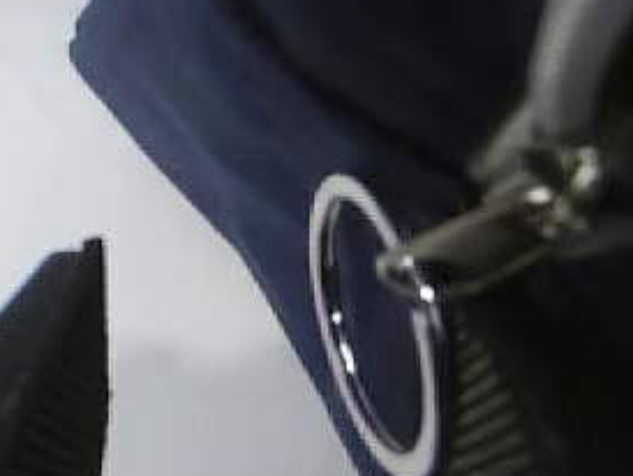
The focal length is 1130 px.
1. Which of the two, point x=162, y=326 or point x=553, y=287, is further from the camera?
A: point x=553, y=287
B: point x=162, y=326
B
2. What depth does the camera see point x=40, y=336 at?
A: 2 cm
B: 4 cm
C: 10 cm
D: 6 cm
C
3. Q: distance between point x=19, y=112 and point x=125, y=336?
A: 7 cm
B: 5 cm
B
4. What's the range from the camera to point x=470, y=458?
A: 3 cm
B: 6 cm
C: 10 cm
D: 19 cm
C
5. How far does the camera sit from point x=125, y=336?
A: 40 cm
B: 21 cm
B
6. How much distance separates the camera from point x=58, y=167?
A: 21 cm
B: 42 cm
A
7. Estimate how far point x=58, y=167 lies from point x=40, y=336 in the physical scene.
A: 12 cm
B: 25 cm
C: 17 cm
A
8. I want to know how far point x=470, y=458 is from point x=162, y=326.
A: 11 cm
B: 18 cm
A
